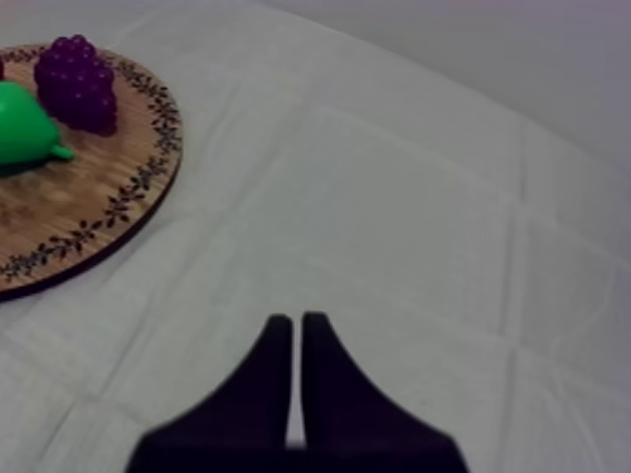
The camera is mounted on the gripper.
Operator: The spot at (486,262) or the spot at (281,381), which one's closer?
Robot: The spot at (281,381).
Operator: How far into the scene is the spot at (159,264), counting from the camera?
Robot: 0.313 m.
Operator: What is the distance between the camera and the spot at (576,132)?
Robot: 0.585 m.
Operator: Estimate depth: the spot at (59,184).
Robot: 0.331 m.
